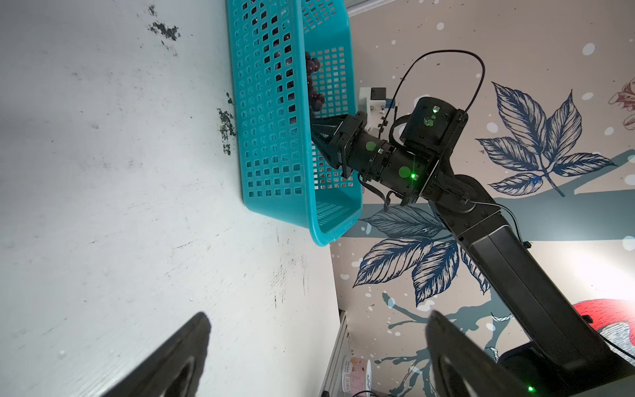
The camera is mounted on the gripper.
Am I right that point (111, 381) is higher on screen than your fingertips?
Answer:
no
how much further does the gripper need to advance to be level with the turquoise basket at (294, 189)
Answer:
13.4 cm
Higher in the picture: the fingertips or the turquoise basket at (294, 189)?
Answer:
the turquoise basket at (294, 189)
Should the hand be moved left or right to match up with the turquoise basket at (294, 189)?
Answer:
left
